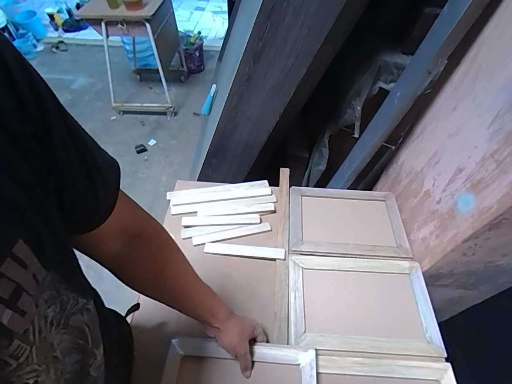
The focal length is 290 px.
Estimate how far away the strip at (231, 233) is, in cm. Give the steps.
Edges: (192, 242), (271, 226)
Physical size ≈ 21.1 cm
Size in the image = √((271 − 192)² + (242 − 226)²) = 81 px
Depth = focal length × physical size / size in the image = 290 × 21.1 / 81 = 75.5 cm
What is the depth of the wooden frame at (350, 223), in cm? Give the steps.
Edges: (289, 220), (403, 227)
Physical size ≈ 31.0 cm
Size in the image = √((403 − 289)² + (227 − 220)²) = 114 px
Depth = focal length × physical size / size in the image = 290 × 31.0 / 114 = 78.9 cm
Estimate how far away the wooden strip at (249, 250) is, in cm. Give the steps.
Edges: (204, 247), (285, 255)
Physical size ≈ 20.5 cm
Size in the image = √((285 − 204)² + (255 − 247)²) = 81 px
Depth = focal length × physical size / size in the image = 290 × 20.5 / 81 = 73.4 cm
